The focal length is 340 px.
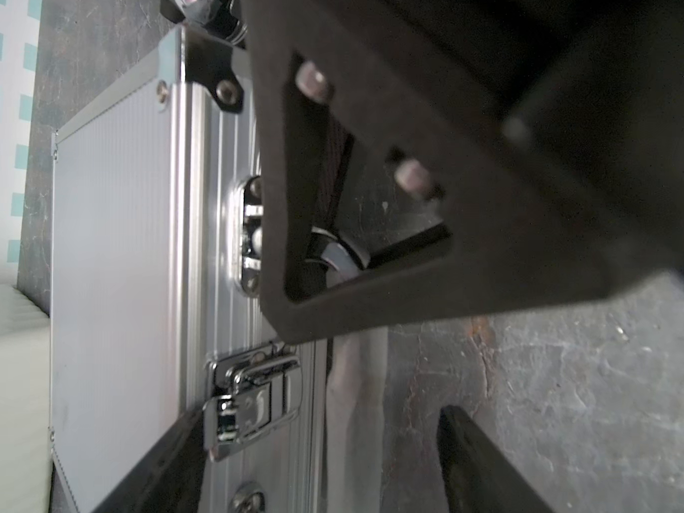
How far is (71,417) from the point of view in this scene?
0.622ft

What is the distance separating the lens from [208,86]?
0.092 metres

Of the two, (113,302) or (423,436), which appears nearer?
(423,436)

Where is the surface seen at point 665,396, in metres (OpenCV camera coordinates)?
(0.107, 0.043, 0.121)

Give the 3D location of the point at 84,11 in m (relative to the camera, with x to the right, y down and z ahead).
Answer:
(-0.262, -0.233, 0.316)

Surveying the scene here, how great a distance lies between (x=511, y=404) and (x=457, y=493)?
0.288 ft

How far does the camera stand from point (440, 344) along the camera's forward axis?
15.6 cm

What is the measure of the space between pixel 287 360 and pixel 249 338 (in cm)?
1.6

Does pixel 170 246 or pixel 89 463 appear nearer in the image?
pixel 170 246

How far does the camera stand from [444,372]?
155mm

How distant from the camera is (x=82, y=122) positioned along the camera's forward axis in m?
0.157

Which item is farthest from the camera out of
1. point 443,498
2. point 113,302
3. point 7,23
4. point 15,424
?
point 7,23

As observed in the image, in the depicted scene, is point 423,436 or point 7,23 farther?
point 7,23

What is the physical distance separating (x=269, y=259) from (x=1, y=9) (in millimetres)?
565

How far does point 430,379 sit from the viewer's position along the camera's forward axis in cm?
15.9

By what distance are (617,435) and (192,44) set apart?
0.183 metres

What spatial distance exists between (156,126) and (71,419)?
0.602ft

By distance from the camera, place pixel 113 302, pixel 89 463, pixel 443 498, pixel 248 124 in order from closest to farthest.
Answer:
pixel 443 498 → pixel 248 124 → pixel 113 302 → pixel 89 463

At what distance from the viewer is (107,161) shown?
134 mm

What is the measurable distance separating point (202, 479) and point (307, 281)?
1.90 inches

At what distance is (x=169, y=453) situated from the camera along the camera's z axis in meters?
0.074

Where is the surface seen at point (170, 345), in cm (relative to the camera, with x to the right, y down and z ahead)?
(-5.0, 2.4, 9.7)

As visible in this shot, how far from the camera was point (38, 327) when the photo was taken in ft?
1.058
